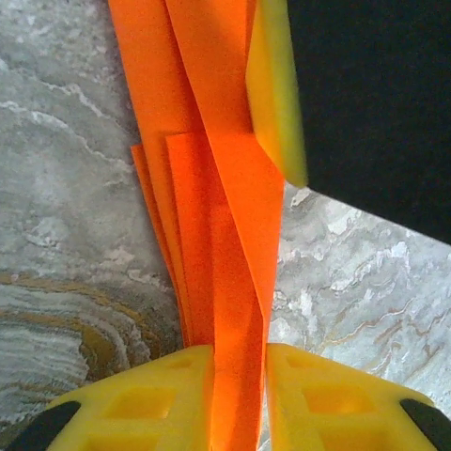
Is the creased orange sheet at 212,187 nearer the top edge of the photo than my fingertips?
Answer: Yes.
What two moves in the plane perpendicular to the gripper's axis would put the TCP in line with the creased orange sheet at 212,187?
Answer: Move the gripper 0.6 cm to the left and 4.1 cm up.
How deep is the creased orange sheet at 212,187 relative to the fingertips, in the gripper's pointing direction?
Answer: 1.7 cm more.
